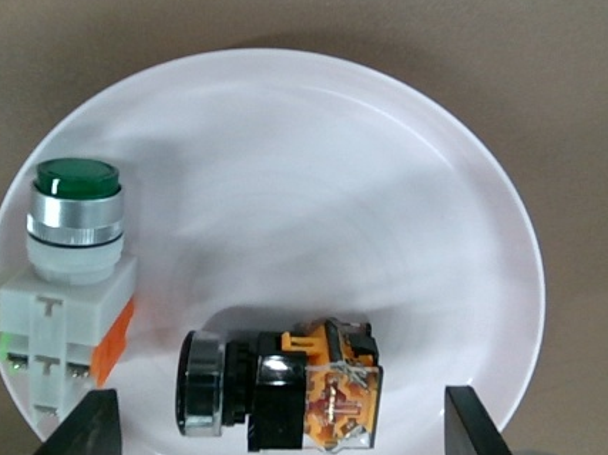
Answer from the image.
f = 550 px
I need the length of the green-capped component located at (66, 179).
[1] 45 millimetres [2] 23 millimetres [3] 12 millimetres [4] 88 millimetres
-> 2
